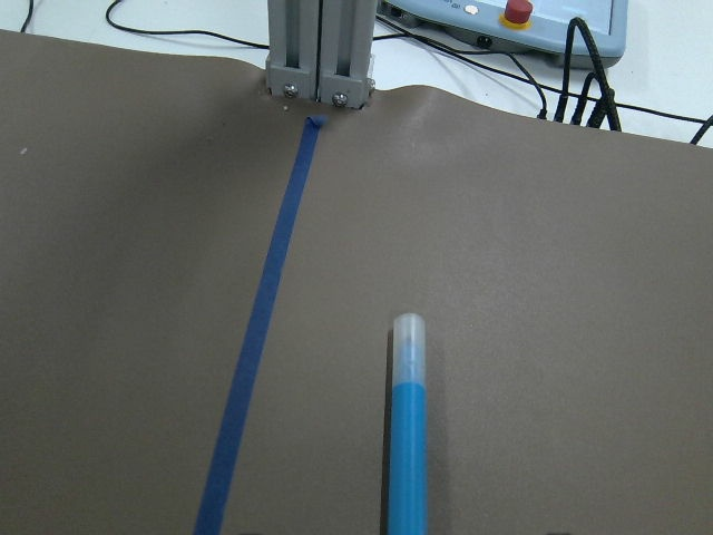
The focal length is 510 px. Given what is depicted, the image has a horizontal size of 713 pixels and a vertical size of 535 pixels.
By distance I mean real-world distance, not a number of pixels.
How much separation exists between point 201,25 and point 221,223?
39.0 centimetres

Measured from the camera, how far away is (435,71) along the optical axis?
0.566m

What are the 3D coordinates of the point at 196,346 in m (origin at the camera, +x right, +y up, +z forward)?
(-0.076, -0.038, 0.244)

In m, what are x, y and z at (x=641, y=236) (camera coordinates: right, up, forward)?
(0.173, 0.018, 0.312)

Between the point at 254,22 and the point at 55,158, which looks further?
the point at 254,22

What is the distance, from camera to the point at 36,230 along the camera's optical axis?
0.896 feet

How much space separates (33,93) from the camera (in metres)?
0.333

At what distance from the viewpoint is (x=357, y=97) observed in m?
0.337

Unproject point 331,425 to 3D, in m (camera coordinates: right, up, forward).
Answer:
(-0.011, -0.071, 0.229)

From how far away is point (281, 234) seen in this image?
0.287 meters

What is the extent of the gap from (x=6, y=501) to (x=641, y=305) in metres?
0.314

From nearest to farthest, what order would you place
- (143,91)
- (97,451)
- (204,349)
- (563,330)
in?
(97,451) < (204,349) < (563,330) < (143,91)

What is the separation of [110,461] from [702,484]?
0.848 ft

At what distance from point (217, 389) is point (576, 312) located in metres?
0.189

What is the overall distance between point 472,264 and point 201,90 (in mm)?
215

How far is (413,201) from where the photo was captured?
31.1 cm

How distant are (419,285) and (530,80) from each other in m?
0.370

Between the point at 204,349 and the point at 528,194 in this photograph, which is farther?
the point at 528,194

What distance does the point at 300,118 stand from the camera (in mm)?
338

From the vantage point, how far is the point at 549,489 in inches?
8.77

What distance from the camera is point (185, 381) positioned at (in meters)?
0.234

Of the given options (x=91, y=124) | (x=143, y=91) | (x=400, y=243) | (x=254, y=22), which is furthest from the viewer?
(x=254, y=22)

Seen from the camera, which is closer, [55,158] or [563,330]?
[563,330]
